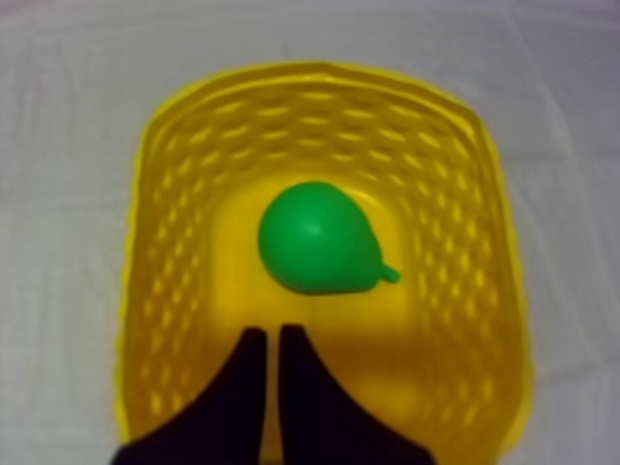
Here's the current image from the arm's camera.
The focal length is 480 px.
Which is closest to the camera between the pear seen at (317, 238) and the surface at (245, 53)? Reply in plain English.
The nearer one is the pear seen at (317, 238).

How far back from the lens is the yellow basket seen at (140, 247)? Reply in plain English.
Close to 8.0 inches.

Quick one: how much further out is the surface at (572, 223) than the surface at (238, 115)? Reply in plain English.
It's 3.3 inches farther away.

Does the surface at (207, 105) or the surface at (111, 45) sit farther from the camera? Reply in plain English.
the surface at (111, 45)

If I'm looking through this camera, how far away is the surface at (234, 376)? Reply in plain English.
About 3.5 inches from the camera.

